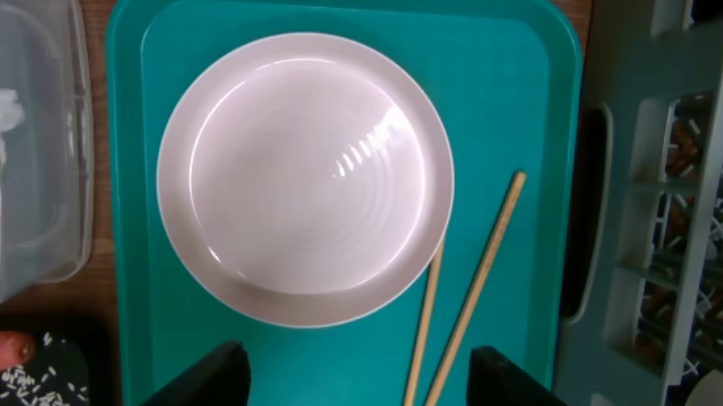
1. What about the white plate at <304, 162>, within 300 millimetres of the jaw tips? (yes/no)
Yes.
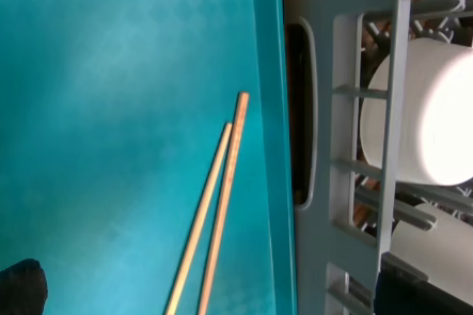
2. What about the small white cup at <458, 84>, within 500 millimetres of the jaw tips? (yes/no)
Yes.
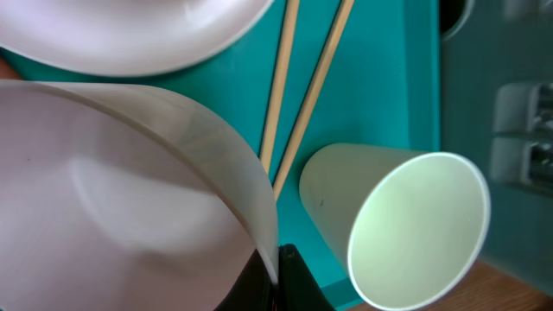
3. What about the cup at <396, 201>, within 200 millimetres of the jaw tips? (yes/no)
Yes.
